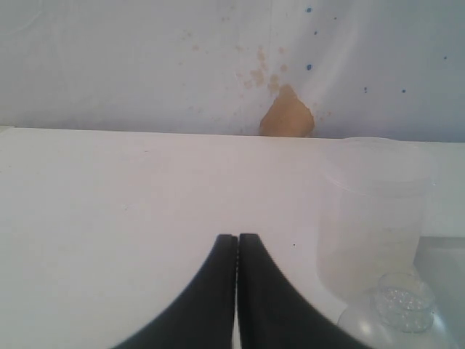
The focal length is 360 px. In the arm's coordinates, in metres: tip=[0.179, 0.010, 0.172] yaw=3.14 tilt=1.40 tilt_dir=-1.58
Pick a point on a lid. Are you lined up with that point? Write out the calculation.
Lid: pixel (399, 309)
Going straight down, the gripper lands: below the image
Gap right in the image ≈ 0.128 m
Gap up in the image ≈ 0.093 m
Image right, in the arm's axes = (cos(yaw), sin(yaw)) = (cos(3.14), sin(3.14)) = (-1.000, 0.002)
Image up, in the arm's axes = (-sin(yaw), cos(yaw)) = (-0.002, -1.000)
Move = gap right × image right + gap up × image up = 0.128 × (-1.000, 0.002) + 0.093 × (-0.002, -1.000) = (-0.128, -0.093) m
New position = tip + move = (0.179, 0.010) + (-0.128, -0.093) = (0.051, -0.083) m
Length of the move = √((-0.128)² + (-0.093)²) = 0.158 m
Lined up (within 0.02 m)? 0.158 ≥ 0.02, so no
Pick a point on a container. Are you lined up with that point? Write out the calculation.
Container: pixel (374, 211)
Going straight down, the gripper lands: below the image
Gap right in the image ≈ 0.116 m
Gap up in the image ≈ 0.145 m
Image right, in the arm's axes = (cos(yaw), sin(yaw)) = (cos(3.14), sin(3.14)) = (-1.000, 0.002)
Image up, in the arm's axes = (-sin(yaw), cos(yaw)) = (-0.002, -1.000)
Move = gap right × image right + gap up × image up = 0.116 × (-1.000, 0.002) + 0.145 × (-0.002, -1.000) = (-0.116, -0.145) m
New position = tip + move = (0.179, 0.010) + (-0.116, -0.145) = (0.063, -0.135) m
Length of the move = √((-0.116)² + (-0.145)²) = 0.186 m
Lined up (within 0.02 m)? 0.186 ≥ 0.02, so no
